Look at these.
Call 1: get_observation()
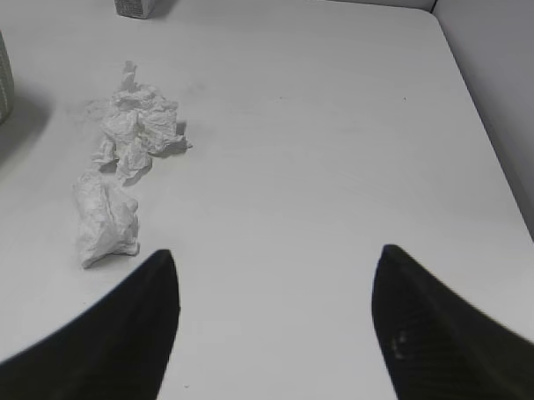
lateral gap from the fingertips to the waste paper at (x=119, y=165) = 146 millimeters left
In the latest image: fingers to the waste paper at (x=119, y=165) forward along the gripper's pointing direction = 288 millimeters
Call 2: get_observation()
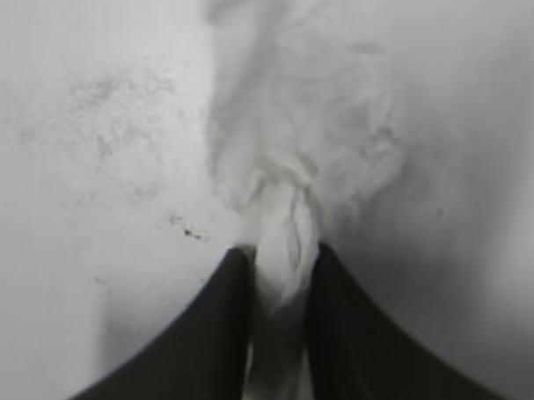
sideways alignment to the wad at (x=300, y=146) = 5 millimeters right
